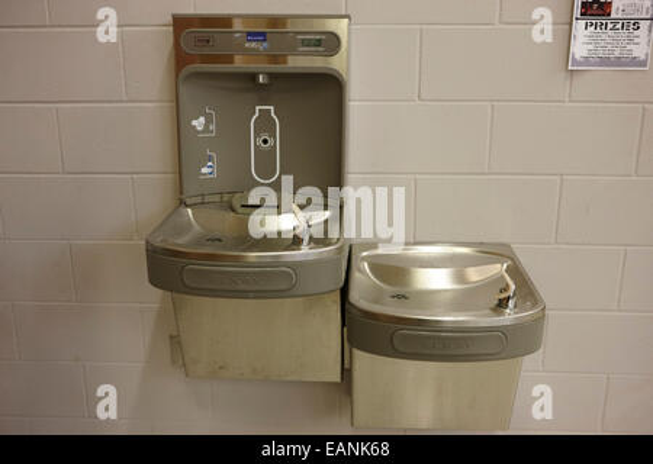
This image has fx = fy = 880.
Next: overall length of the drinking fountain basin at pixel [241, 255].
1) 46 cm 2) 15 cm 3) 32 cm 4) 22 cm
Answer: 1) 46 cm
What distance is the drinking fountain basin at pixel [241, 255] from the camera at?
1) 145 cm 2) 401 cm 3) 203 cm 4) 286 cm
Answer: 3) 203 cm
